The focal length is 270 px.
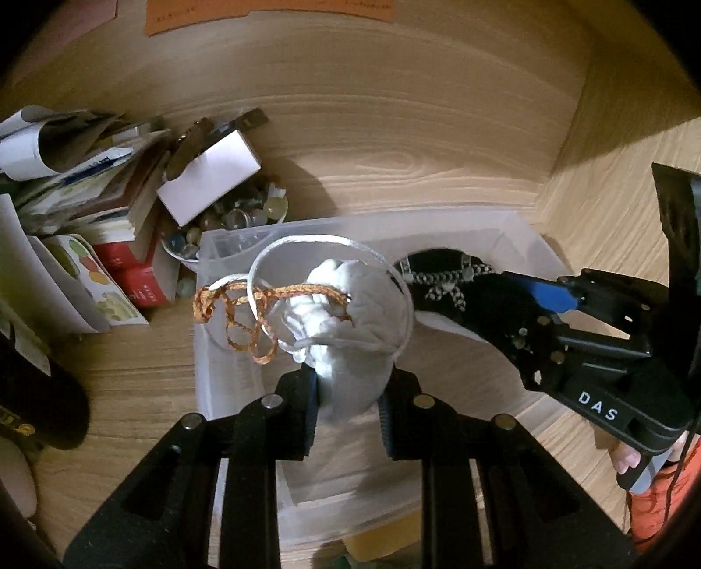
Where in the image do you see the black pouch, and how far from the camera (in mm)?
[438,267], 155 mm

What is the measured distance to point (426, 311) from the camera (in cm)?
15.3

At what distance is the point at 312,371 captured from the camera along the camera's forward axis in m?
0.094

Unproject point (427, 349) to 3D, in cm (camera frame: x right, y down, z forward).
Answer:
(5.8, 5.0, 19.4)

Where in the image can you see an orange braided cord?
[271,293]

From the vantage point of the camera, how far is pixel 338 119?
0.212 m

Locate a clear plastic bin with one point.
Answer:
(517, 245)

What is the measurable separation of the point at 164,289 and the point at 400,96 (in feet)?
0.860

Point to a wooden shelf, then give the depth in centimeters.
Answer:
[394,131], 23.6 centimeters

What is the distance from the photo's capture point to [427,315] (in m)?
0.154

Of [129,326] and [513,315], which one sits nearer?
[513,315]

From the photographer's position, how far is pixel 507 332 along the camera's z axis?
120 millimetres

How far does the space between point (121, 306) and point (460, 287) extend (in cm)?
24.1

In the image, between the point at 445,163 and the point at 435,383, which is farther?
the point at 445,163

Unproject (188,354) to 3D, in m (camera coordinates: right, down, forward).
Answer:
(-0.119, 0.053, 0.168)

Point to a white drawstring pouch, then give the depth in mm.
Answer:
(351, 333), 92 mm

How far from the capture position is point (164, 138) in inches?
5.49

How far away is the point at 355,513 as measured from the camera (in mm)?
116

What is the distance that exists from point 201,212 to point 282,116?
0.109 meters

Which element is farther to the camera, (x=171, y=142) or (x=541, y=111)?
(x=541, y=111)

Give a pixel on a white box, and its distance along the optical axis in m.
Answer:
(210, 175), 0.149 m

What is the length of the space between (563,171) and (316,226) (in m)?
0.400

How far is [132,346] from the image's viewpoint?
0.161m
